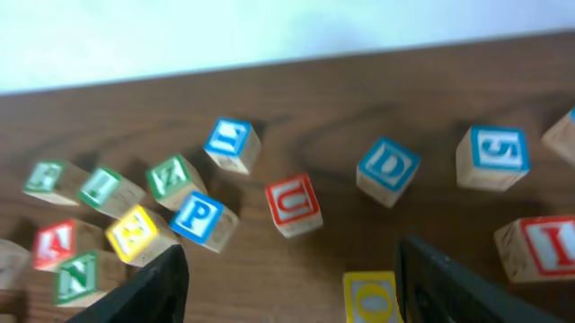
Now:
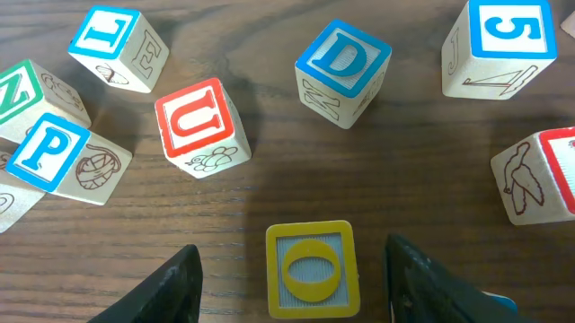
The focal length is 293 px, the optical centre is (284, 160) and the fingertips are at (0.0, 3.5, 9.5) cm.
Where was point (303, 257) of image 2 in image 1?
[368, 295]
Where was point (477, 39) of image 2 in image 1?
[476, 155]
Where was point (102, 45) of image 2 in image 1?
[227, 146]
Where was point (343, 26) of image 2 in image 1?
[388, 143]
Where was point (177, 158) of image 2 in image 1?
[282, 226]
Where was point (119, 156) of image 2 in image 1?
[233, 219]
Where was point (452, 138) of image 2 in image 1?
[466, 215]
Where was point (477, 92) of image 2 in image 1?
[481, 186]
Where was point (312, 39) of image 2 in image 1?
[366, 149]
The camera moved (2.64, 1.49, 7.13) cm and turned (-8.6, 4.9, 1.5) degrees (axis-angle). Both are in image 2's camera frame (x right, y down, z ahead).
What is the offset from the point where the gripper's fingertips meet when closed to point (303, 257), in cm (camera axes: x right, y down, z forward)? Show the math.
In image 1: (368, 295)
Lens distortion: small
With the camera's turn undone = (368, 295) rotated by (8.6, -4.9, -1.5) degrees = (340, 241)
Parallax in x = 340 - 303 = 37 px
Pixels from centre = 340 - 284 = 56 px
Depth = (focal length * move right - pixels from centre * move ahead) / parallax = (293 * 2.64 - 56 * 7.13) / 37 = (773.52 - 399.28) / 37 = 374.24 / 37 = 10.1 cm
Right of the camera = (x - centre x) * depth / focal length = (303 - 284) * 10.1 / 293 = 0.7 cm
Down from the camera = (y - centre y) * depth / focal length = (257 - 160) * 10.1 / 293 = 3.3 cm
From the fingertips = (right, down, depth) - fingertips = (0.7, 3.3, 10.1) - (0.0, 3.5, 9.5) = (0.7, -0.2, 0.6) cm
Between the fingers? maybe
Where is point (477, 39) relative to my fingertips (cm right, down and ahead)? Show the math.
In image 1: (476, 155)
Lens distortion: small
With the camera's turn undone = (476, 155) rotated by (8.6, -4.9, -1.5) degrees = (444, 107)
Parallax in y = 107 - 39 = 68 px
Pixels from centre = 107 - 160 = -53 px
Depth = (focal length * move down - pixels from centre * move ahead) / parallax = (293 * 1.49 - (-53) * 7.13) / 68 = (436.57 - (-377.89)) / 68 = 814.46 / 68 = 12.0 cm
Right of the camera = (x - centre x) * depth / focal length = (477 - 284) * 12.0 / 293 = 7.9 cm
Down from the camera = (y - centre y) * depth / focal length = (39 - 160) * 12.0 / 293 = -5.0 cm
From the fingertips = (right, down, depth) - fingertips = (7.9, -5.0, 12.0) - (0.0, 3.5, 9.5) = (7.9, -8.5, 2.5) cm
Between the fingers? no
